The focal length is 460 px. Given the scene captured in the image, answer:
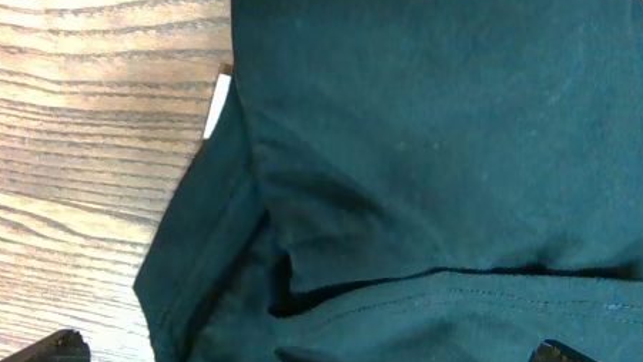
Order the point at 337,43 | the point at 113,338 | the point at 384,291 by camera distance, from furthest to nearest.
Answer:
the point at 113,338 > the point at 384,291 > the point at 337,43

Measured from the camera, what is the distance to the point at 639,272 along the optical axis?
0.638ft

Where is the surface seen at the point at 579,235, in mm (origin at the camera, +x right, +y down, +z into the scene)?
(104, 22, 187)

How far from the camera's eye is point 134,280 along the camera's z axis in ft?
0.673

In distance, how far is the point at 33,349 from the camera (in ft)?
0.256

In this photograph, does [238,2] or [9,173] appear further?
[9,173]

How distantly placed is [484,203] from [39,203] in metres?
0.184

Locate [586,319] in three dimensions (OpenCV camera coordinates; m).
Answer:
(0.115, 0.061, 0.201)

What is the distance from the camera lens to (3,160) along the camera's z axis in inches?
7.39

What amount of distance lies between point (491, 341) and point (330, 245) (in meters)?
0.085

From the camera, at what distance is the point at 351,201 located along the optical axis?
0.183 metres

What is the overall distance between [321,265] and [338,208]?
0.024m

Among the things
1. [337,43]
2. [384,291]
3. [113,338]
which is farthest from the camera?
[113,338]

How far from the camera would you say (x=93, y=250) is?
0.658 ft

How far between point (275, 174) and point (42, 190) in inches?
3.96

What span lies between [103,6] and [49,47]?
0.027 m

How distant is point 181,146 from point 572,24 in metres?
0.151

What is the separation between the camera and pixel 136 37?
174mm

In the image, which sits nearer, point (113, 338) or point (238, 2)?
point (238, 2)

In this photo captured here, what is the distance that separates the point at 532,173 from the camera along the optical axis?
17.8cm

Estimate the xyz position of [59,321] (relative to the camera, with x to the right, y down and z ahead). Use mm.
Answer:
(-123, 66, 211)

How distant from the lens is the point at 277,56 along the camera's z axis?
0.537 feet

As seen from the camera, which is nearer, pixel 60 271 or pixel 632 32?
pixel 632 32
